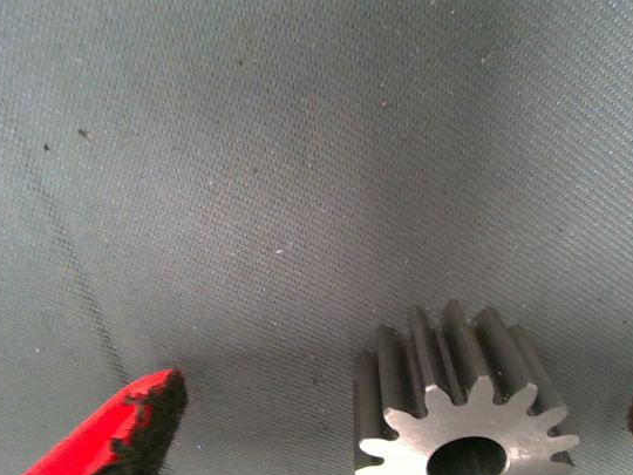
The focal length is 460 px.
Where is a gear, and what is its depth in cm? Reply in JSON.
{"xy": [460, 411], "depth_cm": 7.4}
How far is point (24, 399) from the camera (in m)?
0.10
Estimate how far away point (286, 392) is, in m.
0.10
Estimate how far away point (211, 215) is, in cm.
8.2
